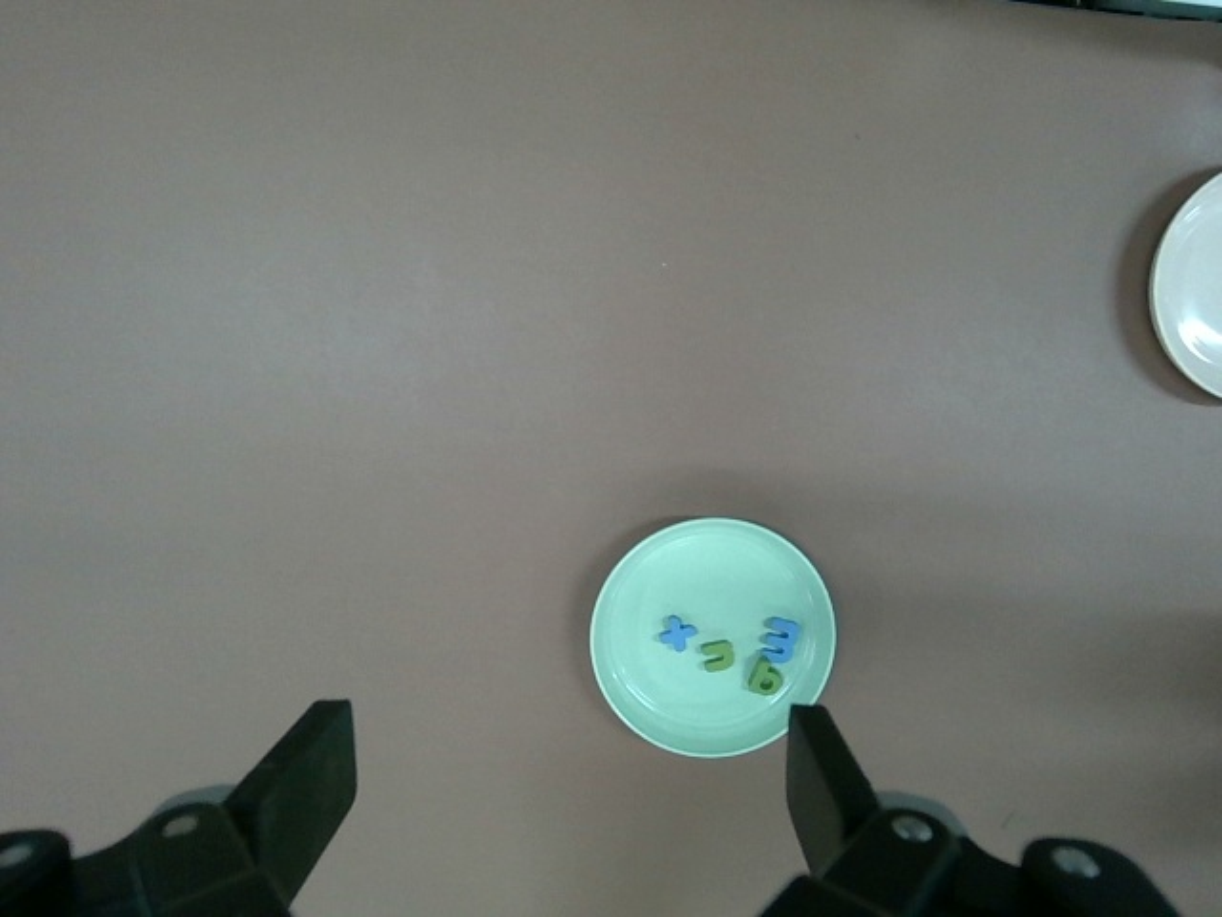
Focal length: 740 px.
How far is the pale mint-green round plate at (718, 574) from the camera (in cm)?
61.2
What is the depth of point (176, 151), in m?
0.579
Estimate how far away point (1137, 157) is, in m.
0.605
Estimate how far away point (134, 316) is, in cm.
58.9
